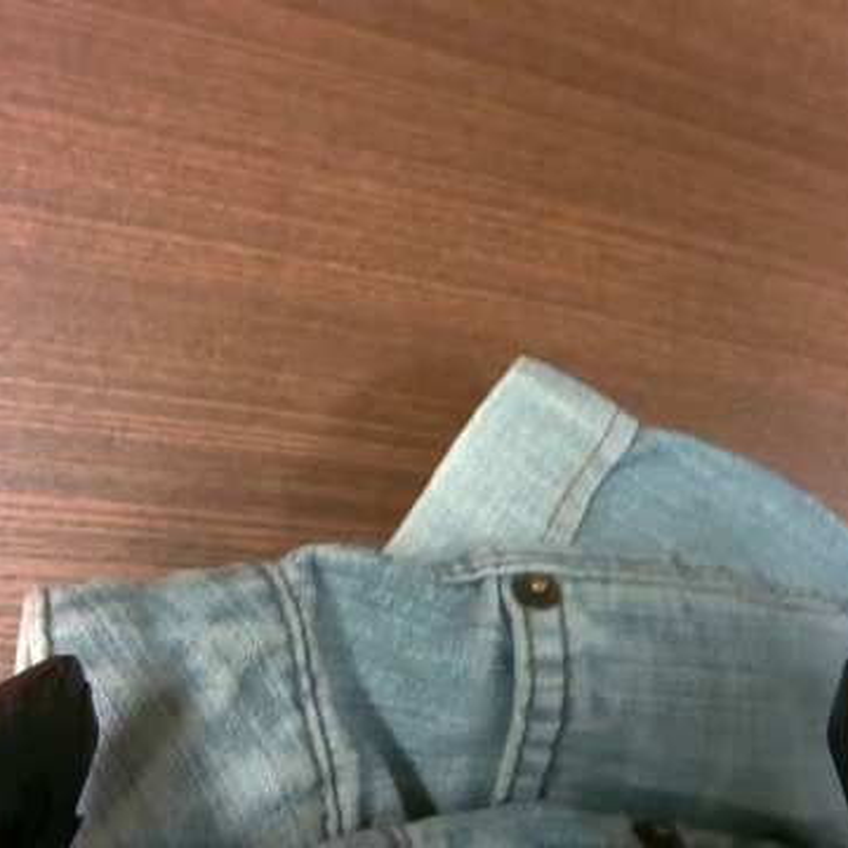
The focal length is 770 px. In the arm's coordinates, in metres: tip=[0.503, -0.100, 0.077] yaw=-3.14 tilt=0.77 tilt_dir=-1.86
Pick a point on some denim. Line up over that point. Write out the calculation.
Denim: pixel (345, 698)
Where the gripper would land: (396, 679)
Error right in the image ~ -0.009 m
Error up in the image ~ -0.003 m
Image right, in the arm's axes = (cos(yaw), sin(yaw)) = (cos(-3.14), sin(-3.14)) = (-1.000, -0.002)
Image up, in the arm's axes = (-sin(yaw), cos(yaw)) = (0.002, -1.000)
Move = error right * image right + error up * image up = -0.009 * (-1.000, -0.002) + (-0.003) * (0.002, -1.000) = (0.009, 0.003) m
New position = tip + move = (0.503, -0.100) + (0.009, 0.003) = (0.512, -0.097) m
Distance to move = sqrt(0.009**2 + 0.003**2) = 0.009 m
Lined up before the move (within 0.02 m)? 0.009 < 0.02, so yes
